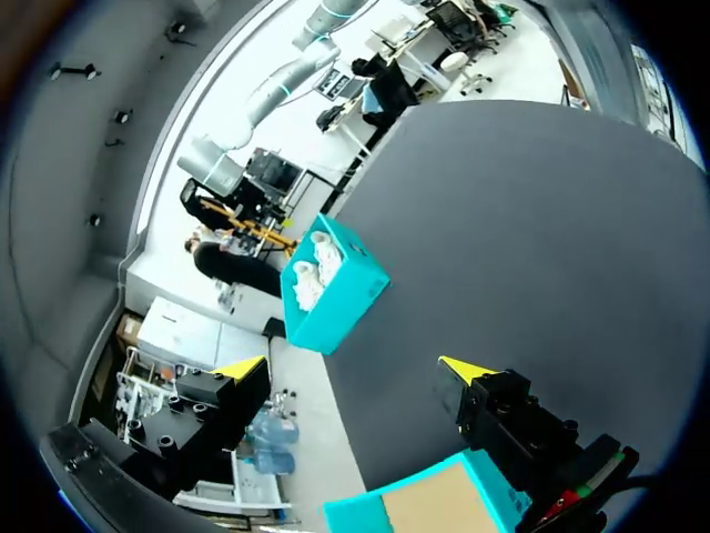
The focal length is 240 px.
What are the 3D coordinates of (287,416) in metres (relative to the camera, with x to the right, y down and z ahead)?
(-0.689, 1.531, 2.078)

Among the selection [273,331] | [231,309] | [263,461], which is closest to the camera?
[263,461]

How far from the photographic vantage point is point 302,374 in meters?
2.25

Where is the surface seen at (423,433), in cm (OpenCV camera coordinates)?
(12.8, 29.5, 34.2)

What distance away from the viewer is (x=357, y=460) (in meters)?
0.41

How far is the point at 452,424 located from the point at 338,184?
3.28 metres

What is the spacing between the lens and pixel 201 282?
122.75 inches

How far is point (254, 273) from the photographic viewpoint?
8.819ft

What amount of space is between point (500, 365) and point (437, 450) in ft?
0.60

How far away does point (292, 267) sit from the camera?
2.907ft

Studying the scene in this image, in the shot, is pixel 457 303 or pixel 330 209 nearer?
pixel 457 303

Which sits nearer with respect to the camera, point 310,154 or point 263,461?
point 263,461

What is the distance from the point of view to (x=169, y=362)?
2.02 meters

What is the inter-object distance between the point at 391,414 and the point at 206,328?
3.14 m

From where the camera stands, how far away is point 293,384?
2.31 meters

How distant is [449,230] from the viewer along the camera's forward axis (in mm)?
491

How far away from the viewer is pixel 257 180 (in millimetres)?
2437

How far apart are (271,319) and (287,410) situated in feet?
3.93

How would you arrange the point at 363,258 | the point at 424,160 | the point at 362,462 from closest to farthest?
the point at 362,462 → the point at 363,258 → the point at 424,160

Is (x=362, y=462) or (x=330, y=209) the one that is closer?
(x=362, y=462)

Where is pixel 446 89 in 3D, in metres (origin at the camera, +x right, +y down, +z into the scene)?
(1.188, -2.321, 2.130)

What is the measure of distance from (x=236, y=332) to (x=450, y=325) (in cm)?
332.9

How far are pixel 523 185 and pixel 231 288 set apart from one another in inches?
139.42
